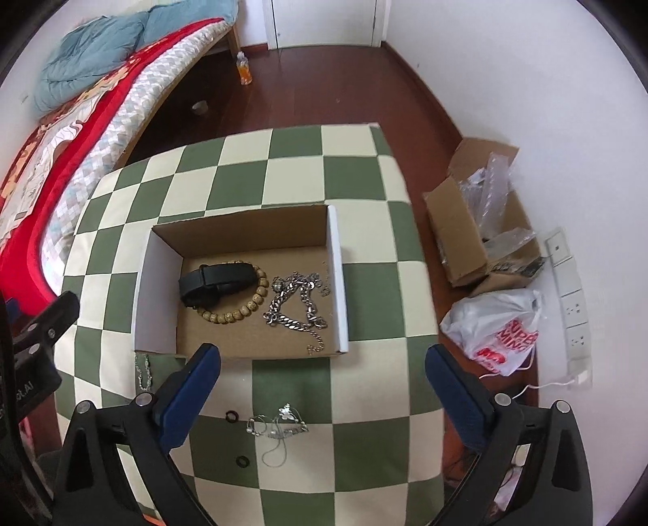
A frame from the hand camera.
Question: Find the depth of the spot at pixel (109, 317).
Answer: 242 mm.

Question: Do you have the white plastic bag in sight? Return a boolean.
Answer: True

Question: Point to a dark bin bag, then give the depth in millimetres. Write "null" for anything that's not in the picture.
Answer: null

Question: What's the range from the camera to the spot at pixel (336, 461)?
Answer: 194 mm.

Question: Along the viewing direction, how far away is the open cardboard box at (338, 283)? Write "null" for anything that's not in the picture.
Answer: 180 mm.

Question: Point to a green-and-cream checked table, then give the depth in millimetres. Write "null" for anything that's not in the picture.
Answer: (292, 170), 309 mm

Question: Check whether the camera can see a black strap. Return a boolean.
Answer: True

